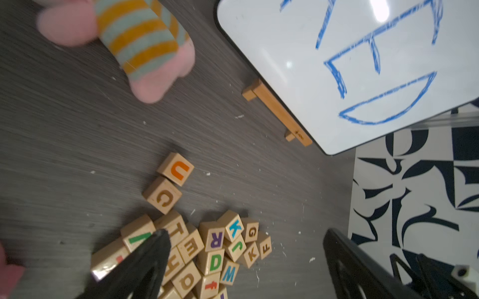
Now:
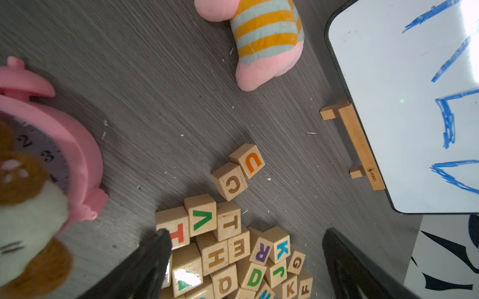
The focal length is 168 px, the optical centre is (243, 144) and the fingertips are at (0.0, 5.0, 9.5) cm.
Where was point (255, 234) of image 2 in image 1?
[205, 228]
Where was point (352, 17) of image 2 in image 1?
[234, 4]
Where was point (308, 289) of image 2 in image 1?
[269, 246]
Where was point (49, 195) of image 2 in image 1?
out of view
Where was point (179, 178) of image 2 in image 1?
[107, 213]
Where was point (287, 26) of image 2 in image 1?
[158, 35]
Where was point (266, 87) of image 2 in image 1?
[177, 89]
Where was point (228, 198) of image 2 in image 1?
[164, 211]
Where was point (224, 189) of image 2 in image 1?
[157, 206]
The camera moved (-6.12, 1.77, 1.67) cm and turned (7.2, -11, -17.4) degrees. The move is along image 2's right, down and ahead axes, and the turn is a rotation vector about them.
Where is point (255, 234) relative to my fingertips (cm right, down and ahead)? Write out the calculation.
Same point in image 1: (205, 228)
Lens distortion: small
Without the rotation = (205, 228) rotated by (-7.2, 11, 17.4) degrees = (209, 241)
Disparity in x = 209 - 255 = -46 px
Pixels from centre = 209 - 243 = -34 px
Depth = (focal length * move right - pixels from centre * move ahead) / disparity = (168 * (-6.12) - (-34) * 1.67) / (-46) = (-1028.16 - (-56.78)) / (-46) = -971.38 / (-46) = 21.1 cm
Right of the camera ~ 1.6 cm
Down from the camera ~ 10.6 cm
Offset = (right, down, depth) - fingertips = (1.6, 10.6, 21.1) - (0.0, 5.0, 9.5) = (1.6, 5.6, 11.6) cm
If I closed now, would that point be between the fingertips? no
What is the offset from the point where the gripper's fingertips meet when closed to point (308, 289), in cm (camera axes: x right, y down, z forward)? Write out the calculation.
Same point in image 1: (269, 246)
Lens distortion: small
Without the rotation = (269, 246) rotated by (-7.2, 11, 17.4) degrees = (267, 290)
Disparity in x = 267 - 308 = -41 px
Pixels from centre = 267 - 243 = 24 px
Depth = (focal length * move right - pixels from centre * move ahead) / disparity = (168 * (-6.12) - 24 * 1.67) / (-41) = (-1028.16 - 40.08) / (-41) = -1068.24 / (-41) = 26.1 cm
Right of the camera ~ 10.2 cm
Down from the camera ~ 21.3 cm
Offset = (right, down, depth) - fingertips = (10.2, 21.3, 26.1) - (0.0, 5.0, 9.5) = (10.2, 16.3, 16.6) cm
If I closed now, would that point be between the fingertips? no
